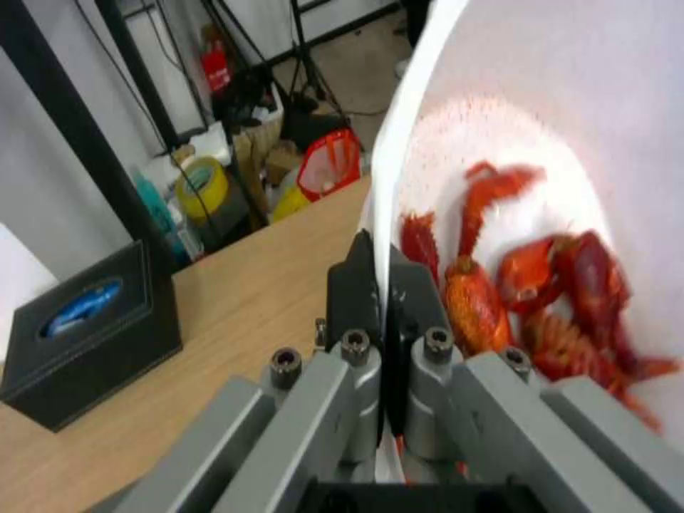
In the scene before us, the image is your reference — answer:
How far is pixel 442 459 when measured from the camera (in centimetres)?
9.9

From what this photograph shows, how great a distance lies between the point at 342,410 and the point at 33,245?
2.232 ft

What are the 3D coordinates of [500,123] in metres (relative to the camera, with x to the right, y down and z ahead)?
(0.098, -0.063, 0.212)

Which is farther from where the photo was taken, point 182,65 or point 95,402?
point 182,65

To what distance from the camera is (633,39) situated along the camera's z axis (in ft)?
0.576

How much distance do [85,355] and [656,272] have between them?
0.611m

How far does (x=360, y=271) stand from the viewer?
0.121 meters

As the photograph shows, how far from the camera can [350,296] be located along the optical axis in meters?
0.112

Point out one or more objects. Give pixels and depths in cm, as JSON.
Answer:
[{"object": "black box", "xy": [90, 335], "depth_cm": 47.8}]

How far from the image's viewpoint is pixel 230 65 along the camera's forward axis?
2.252 metres

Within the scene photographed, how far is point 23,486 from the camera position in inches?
19.18

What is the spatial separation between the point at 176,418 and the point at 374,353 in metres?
0.491

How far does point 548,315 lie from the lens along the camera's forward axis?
0.662ft

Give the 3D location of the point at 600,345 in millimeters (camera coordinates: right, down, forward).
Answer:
(151, 38, 199)

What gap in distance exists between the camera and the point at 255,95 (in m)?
1.980

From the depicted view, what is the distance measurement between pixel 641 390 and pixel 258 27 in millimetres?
3276

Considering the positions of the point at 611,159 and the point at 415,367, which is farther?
the point at 611,159

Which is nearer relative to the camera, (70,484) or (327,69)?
(70,484)
